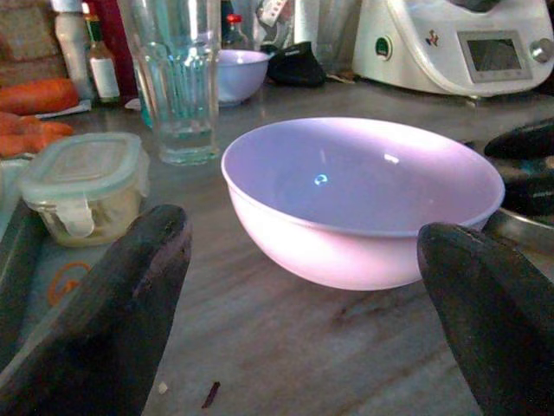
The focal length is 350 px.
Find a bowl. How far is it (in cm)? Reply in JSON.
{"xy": [333, 195], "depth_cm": 23.4}
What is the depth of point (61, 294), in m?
0.178
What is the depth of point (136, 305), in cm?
6.3
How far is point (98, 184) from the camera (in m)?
0.196
